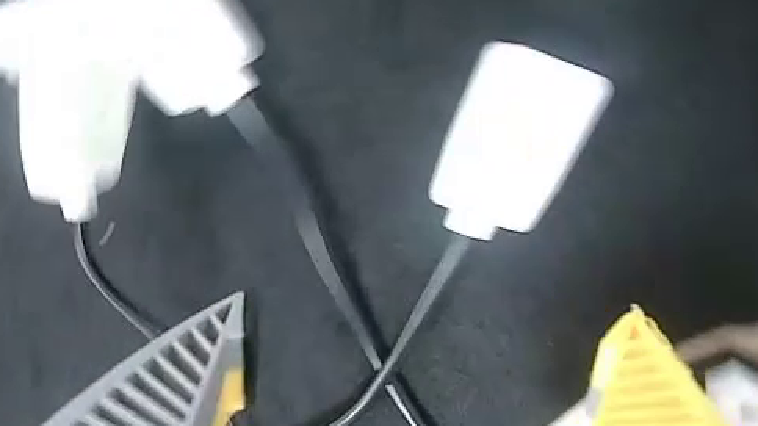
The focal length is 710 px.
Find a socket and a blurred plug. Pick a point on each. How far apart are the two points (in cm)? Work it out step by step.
Socket: pixel (519, 138), depth ≈ 21.6 cm
Blurred plug: pixel (93, 71), depth ≈ 23.0 cm
Gap across the image ≈ 13.5 cm
Depth gap = 23.0 − 21.6 = 1.4 cm
Total distance = √(gap across the image² + depth gap²) = √(13.5² + 1.4²) = 13.6 cm
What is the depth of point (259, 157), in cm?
24.3
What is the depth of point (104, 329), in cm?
27.5
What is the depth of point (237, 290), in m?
0.256
